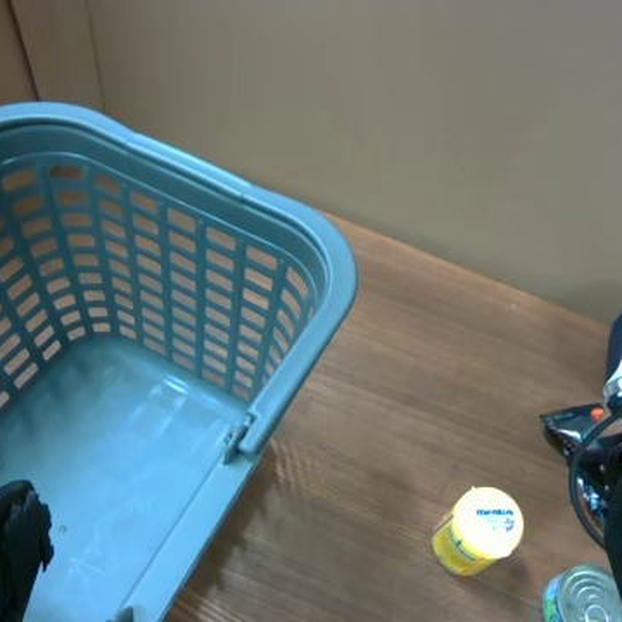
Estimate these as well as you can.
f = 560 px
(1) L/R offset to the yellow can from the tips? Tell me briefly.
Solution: Roughly 0.124 metres right.
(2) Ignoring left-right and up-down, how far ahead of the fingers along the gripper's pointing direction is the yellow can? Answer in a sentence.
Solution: It's 0.262 metres.
